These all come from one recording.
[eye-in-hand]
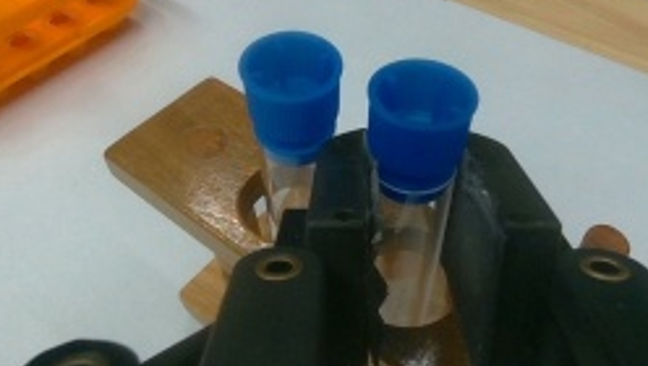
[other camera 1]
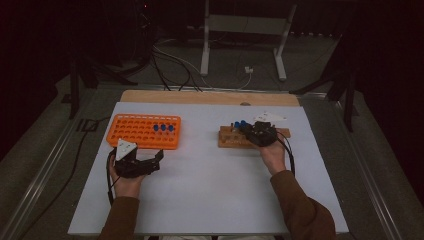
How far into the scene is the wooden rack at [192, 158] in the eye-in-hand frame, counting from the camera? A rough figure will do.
132 millimetres
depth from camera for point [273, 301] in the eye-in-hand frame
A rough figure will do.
65 millimetres
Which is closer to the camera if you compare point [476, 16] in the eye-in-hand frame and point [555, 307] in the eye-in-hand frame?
point [555, 307] in the eye-in-hand frame
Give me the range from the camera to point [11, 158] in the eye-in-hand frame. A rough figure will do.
258 millimetres
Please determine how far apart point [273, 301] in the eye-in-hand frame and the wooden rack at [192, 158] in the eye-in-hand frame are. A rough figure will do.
75 millimetres
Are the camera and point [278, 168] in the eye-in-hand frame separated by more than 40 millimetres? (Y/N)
Y
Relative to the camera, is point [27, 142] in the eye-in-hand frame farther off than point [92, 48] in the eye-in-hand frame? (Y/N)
N
